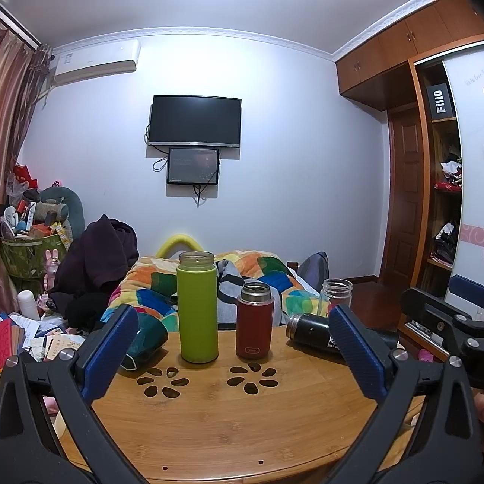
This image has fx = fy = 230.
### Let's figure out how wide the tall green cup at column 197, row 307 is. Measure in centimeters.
6.1 cm.

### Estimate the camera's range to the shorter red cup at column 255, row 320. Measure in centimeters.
34.3 cm.

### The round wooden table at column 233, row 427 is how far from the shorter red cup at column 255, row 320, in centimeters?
17.2 cm.

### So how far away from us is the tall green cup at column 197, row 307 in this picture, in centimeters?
32.8 cm.

